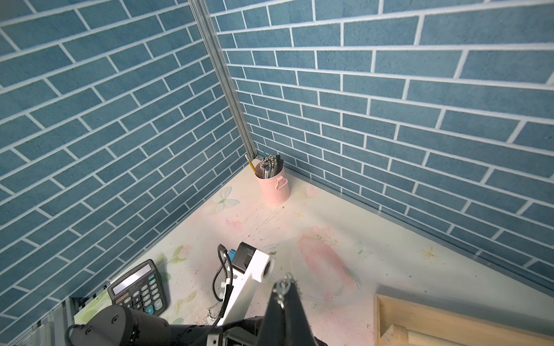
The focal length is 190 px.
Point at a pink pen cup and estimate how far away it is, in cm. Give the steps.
Pixel: (274, 186)
Opposite edges: (260, 185), (287, 179)
Apparent span = sqrt((287 - 260)**2 + (185 - 179)**2) = 28 px
True span ~ 8.5 cm
Depth = focal length * true span / apparent span = 190 * 8.5 / 28 = 57.7 cm
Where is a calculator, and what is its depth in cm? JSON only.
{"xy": [135, 291], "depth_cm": 51.5}
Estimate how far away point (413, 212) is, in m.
0.495
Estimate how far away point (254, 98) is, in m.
0.655
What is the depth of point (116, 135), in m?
0.522
